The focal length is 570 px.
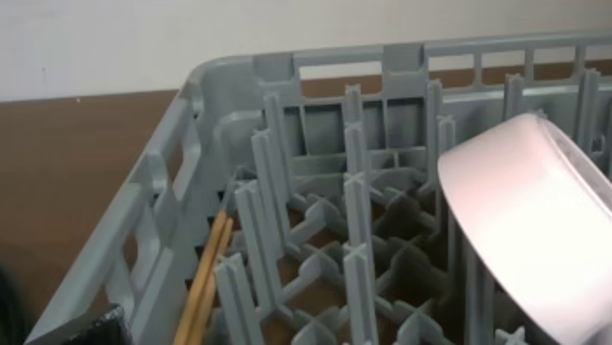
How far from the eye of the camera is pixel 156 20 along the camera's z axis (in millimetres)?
614

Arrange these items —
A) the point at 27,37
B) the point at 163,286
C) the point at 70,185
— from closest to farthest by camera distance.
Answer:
the point at 163,286
the point at 70,185
the point at 27,37

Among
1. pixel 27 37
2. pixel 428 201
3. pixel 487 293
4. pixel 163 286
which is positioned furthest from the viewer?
pixel 27 37

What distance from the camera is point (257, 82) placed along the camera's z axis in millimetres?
425

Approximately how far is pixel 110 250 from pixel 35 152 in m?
0.356

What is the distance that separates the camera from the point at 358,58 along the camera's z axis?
1.364 ft

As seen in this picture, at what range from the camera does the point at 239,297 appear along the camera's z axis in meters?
0.252

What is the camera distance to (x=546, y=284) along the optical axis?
20.8cm

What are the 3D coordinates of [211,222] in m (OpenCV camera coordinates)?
(-0.060, 0.032, 0.396)

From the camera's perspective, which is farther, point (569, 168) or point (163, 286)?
point (163, 286)

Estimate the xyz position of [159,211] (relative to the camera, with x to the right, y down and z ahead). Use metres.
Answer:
(-0.074, 0.020, 0.310)

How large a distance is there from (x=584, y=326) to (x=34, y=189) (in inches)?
17.69

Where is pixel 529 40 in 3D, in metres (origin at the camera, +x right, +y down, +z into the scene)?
(0.165, -0.097, 0.394)

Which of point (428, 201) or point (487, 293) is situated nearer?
point (487, 293)

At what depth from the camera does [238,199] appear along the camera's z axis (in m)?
0.295

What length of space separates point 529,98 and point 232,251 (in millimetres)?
243

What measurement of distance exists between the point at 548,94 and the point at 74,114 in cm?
47.7

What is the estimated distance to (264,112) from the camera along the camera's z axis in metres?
0.427

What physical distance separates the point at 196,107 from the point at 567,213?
0.844ft

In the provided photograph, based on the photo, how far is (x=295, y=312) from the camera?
0.320 meters

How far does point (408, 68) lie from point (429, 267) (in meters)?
0.160

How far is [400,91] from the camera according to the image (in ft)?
1.390

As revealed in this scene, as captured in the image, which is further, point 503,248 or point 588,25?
point 588,25
